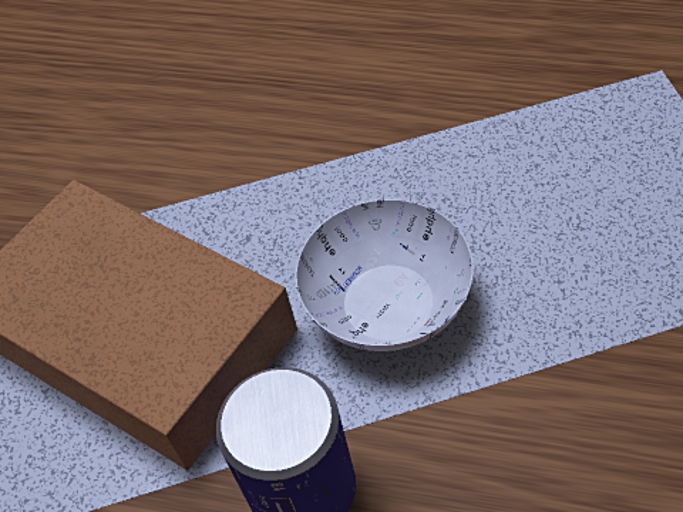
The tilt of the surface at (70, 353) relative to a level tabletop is 0 deg.
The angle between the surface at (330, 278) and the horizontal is 47 deg.
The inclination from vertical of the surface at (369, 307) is 90 deg.
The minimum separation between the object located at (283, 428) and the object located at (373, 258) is 56 mm.
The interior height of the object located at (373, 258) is 45 mm.
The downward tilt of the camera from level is 54 deg.
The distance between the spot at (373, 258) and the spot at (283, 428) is 220 mm.
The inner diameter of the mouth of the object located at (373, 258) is 129 mm.
